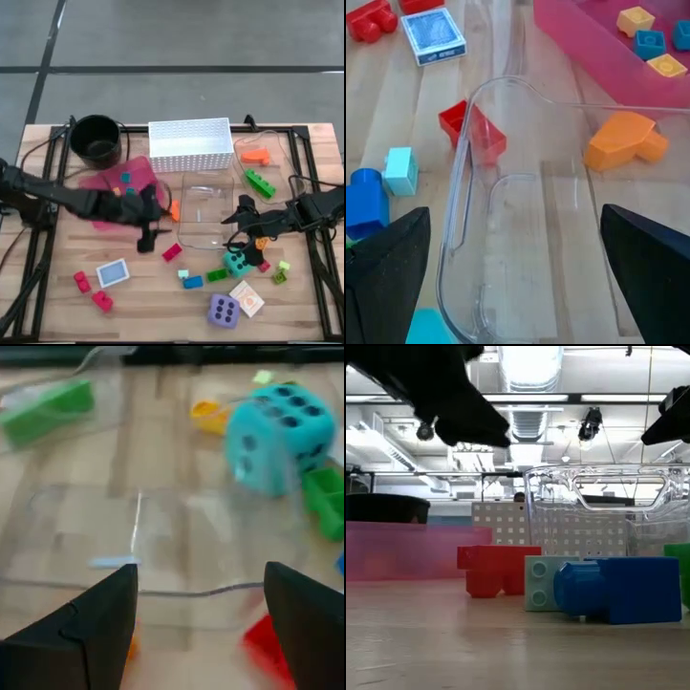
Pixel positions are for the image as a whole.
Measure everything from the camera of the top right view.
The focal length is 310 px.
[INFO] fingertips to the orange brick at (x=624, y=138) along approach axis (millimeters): 181
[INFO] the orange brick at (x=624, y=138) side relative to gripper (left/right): right
